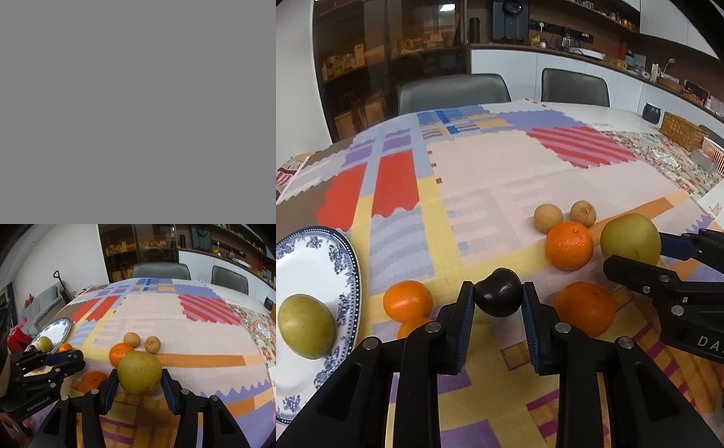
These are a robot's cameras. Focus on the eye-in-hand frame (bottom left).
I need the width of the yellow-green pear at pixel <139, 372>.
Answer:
1.8 in.
